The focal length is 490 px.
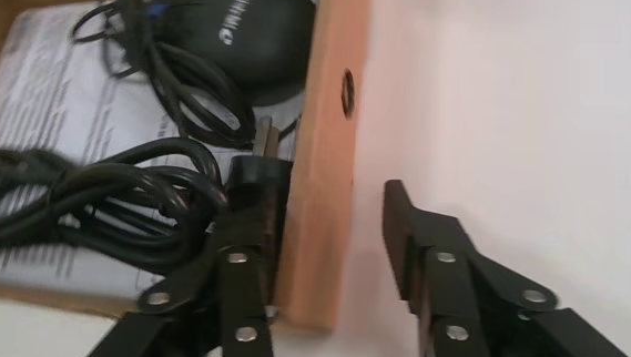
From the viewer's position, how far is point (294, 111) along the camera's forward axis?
0.21m

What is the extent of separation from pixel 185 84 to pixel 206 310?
0.409 feet

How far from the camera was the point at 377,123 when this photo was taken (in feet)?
0.65

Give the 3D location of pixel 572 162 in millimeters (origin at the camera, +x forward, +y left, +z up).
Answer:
(169, -89, 6)

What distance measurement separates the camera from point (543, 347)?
0.297ft

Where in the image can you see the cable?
(78, 205)

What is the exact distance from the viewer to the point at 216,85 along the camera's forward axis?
0.20 meters

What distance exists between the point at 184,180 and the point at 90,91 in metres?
0.12

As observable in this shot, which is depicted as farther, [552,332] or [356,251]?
[356,251]

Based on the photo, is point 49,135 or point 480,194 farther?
point 49,135

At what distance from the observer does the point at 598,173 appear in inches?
6.50

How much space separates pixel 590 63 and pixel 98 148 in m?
0.22

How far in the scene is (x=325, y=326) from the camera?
0.17 m

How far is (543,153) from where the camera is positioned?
0.17 m

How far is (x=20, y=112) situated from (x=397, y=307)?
23.2 cm

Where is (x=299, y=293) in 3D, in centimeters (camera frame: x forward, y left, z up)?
(14.0, 0.5, -3.3)

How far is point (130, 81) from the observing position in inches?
9.69

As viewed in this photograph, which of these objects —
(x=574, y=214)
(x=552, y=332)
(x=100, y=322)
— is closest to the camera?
(x=552, y=332)
